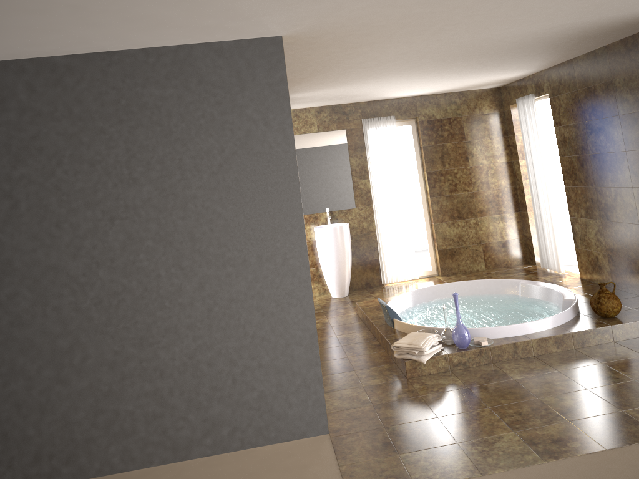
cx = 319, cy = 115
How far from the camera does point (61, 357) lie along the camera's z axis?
316cm

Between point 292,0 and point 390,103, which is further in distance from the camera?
point 390,103

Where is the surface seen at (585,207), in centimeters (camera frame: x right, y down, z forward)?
(298, 103, 605)

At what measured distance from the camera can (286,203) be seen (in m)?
3.43

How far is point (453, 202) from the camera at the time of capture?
294 inches

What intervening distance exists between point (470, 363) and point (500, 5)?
2.63 metres

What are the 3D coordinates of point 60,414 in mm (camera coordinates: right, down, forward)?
(-1499, 1733, 3125)

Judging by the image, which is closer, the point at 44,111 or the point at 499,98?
the point at 44,111

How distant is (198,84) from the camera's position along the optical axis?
3.45 metres

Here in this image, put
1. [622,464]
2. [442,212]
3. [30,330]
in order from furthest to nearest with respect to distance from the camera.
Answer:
[442,212] → [30,330] → [622,464]

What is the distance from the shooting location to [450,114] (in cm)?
762

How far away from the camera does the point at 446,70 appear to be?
577cm

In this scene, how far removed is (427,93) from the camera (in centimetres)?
751

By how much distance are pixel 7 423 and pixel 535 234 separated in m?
6.36

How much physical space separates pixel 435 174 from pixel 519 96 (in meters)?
1.55

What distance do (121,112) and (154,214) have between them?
67 centimetres

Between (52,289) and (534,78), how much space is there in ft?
19.1

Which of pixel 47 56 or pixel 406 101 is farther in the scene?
pixel 406 101

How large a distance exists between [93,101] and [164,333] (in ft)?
4.86

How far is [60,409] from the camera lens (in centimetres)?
313

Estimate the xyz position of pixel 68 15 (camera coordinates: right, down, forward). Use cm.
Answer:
(-125, -50, 269)

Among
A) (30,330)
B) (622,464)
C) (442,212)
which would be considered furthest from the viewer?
(442,212)

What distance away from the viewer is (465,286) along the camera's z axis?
5.92 metres
